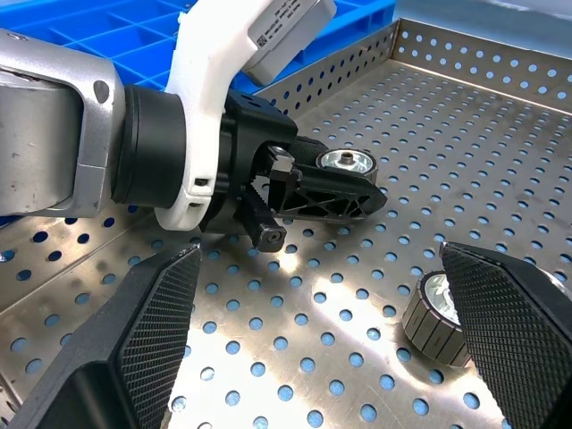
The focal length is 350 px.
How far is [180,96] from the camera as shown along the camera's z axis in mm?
146

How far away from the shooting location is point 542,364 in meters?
0.06

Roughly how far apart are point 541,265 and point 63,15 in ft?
1.39

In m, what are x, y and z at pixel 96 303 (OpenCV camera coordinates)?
(-0.099, 0.047, 0.188)

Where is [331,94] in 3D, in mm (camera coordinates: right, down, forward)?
(49, -119, 349)

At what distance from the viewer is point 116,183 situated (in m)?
0.14

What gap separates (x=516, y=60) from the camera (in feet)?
1.10

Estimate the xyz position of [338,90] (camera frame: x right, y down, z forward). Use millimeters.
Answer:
(57, -125, 354)

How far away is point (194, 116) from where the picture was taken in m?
0.14

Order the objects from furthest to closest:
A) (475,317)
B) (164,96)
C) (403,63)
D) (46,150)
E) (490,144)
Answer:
(403,63)
(490,144)
(164,96)
(46,150)
(475,317)

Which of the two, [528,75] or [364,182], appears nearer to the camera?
[364,182]

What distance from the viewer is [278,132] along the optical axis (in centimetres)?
16.3

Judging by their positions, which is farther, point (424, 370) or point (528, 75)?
point (528, 75)

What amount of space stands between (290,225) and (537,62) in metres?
0.29

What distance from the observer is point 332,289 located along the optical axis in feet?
0.65

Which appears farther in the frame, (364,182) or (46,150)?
(364,182)

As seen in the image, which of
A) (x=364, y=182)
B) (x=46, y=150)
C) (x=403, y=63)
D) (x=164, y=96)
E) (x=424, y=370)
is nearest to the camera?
(x=46, y=150)

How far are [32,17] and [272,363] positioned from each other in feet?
1.13

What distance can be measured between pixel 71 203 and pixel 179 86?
0.06 m

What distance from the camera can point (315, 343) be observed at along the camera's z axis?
0.17 meters

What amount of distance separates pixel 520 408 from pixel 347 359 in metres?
0.11

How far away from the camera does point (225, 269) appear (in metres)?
0.20

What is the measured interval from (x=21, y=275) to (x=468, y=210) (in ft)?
0.90
